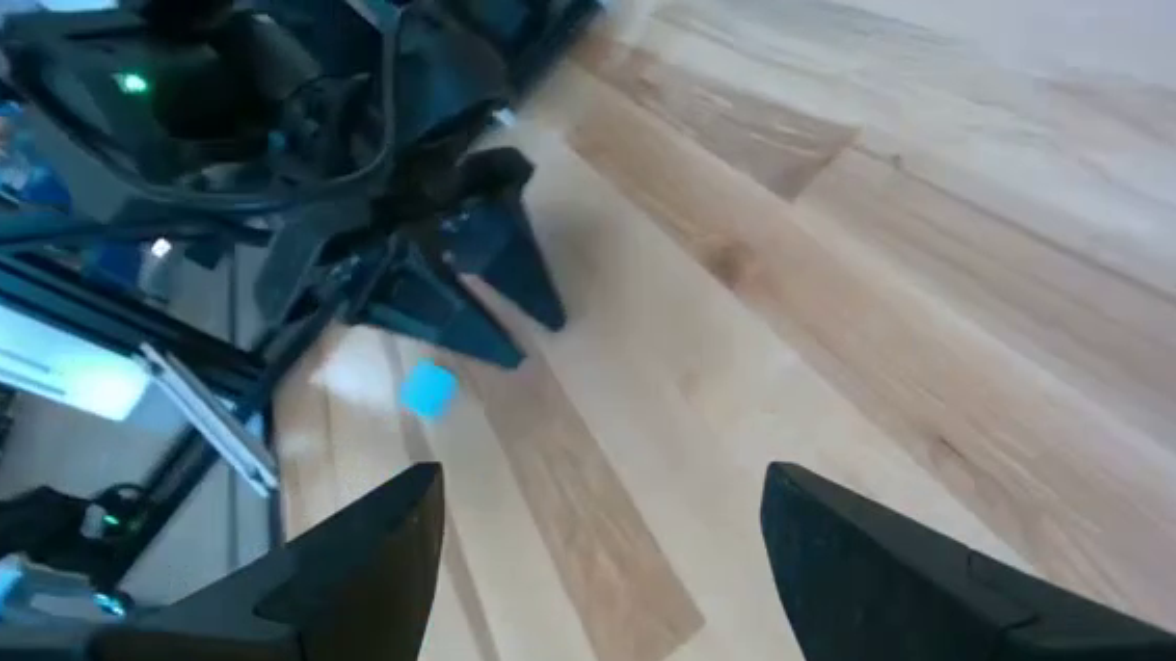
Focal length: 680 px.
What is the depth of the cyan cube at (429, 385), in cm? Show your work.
True size ≈ 3.3 cm
Edges: (412, 411), (442, 367)
Size in the image = √((442 - 412)² + (411 - 367)²) = 53 px
Depth = focal length · true size / size in the image = 680 · 3.3 / 53 = 42.3 cm
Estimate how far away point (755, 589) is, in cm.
22.8
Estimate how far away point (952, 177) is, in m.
0.244
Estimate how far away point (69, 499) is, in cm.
64.4
